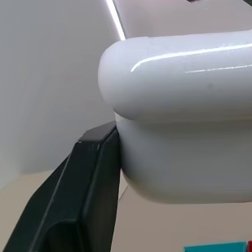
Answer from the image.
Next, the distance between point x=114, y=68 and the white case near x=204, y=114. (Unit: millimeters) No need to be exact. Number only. 24
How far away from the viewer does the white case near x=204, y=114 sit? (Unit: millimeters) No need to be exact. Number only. 76
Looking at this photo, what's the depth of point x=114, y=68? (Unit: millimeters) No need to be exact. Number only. 76
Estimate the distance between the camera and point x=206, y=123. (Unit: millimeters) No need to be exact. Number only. 82
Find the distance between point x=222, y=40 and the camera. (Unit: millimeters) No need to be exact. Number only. 73
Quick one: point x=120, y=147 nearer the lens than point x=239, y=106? No.
